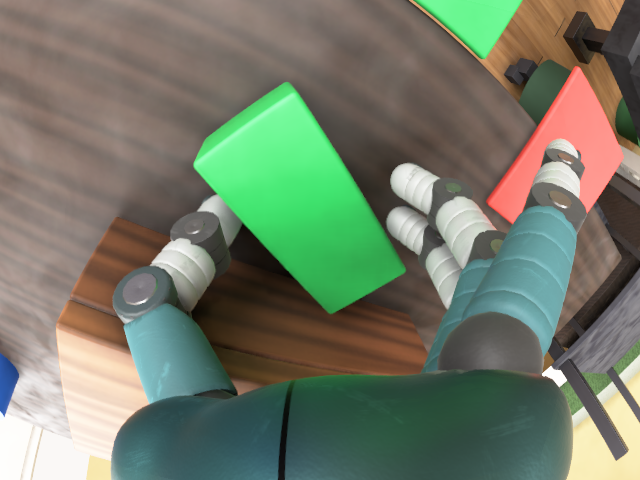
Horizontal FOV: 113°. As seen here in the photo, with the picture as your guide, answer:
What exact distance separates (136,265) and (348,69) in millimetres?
126

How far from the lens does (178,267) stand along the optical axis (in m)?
0.10

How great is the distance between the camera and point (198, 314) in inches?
5.00

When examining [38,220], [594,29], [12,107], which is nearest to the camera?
[12,107]

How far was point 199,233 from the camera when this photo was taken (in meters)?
0.12

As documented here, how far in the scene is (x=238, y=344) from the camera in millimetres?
126

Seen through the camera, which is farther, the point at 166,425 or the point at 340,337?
the point at 340,337

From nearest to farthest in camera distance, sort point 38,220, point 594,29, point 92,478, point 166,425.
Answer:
point 166,425 → point 38,220 → point 594,29 → point 92,478

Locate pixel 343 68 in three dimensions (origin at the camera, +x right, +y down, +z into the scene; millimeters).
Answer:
(10, -74, 126)

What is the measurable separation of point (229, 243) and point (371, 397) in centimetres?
10.7

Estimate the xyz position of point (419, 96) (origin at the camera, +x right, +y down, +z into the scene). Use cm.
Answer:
(4.7, -6.8, 13.8)

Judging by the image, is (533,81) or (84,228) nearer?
(84,228)

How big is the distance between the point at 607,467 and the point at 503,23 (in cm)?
186.9

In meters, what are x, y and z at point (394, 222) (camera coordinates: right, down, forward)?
(0.034, -0.008, 0.144)

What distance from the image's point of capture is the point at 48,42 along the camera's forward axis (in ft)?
0.29

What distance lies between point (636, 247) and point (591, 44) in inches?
27.27

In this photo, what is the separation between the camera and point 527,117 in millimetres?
152

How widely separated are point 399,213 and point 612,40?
2.579 ft

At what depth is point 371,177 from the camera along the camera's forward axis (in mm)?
159

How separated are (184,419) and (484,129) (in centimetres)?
17.9

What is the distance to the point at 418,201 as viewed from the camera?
0.404ft

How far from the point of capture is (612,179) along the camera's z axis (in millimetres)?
428
